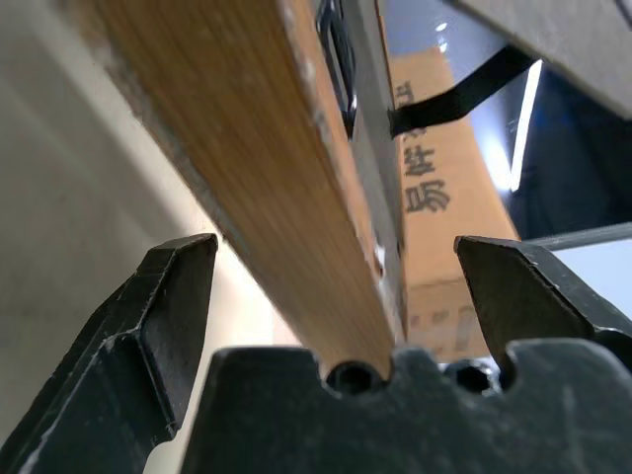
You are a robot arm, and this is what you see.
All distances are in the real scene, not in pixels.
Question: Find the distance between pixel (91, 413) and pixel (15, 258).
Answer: 0.077 m

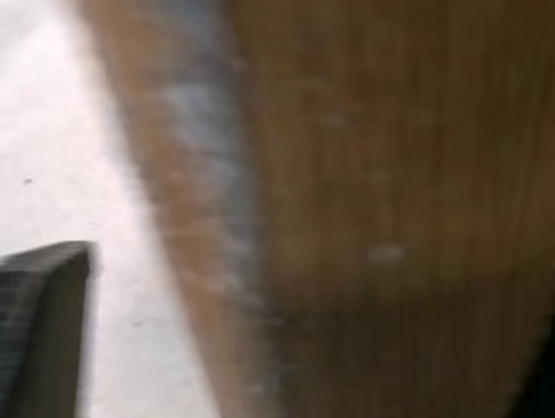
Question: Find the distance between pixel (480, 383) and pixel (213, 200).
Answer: 0.030 m

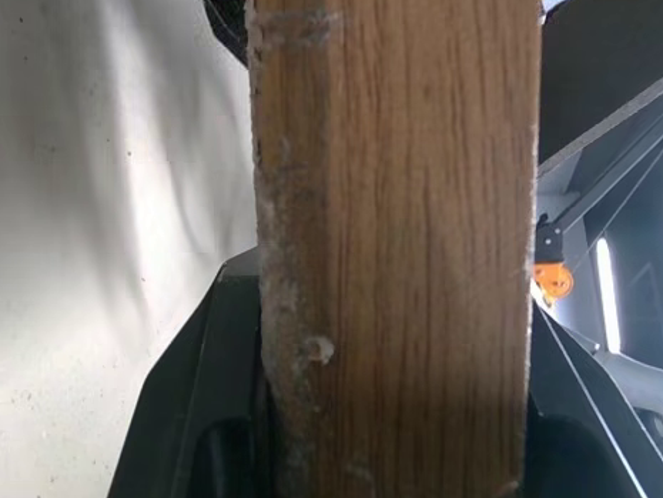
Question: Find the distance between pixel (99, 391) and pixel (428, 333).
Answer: 0.139 m

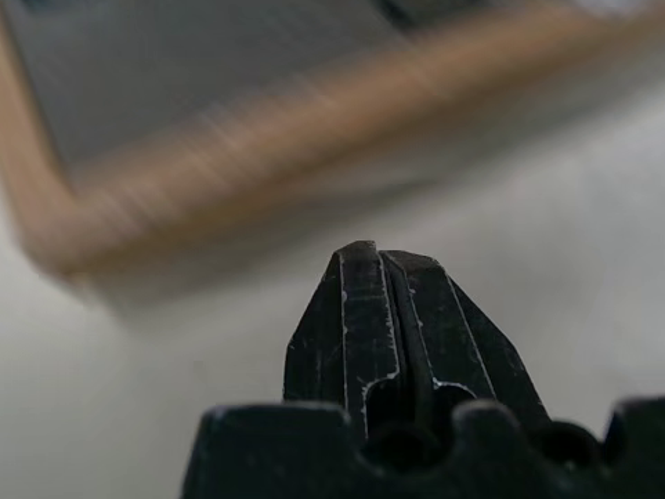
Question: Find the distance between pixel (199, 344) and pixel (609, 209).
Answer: 0.095 m

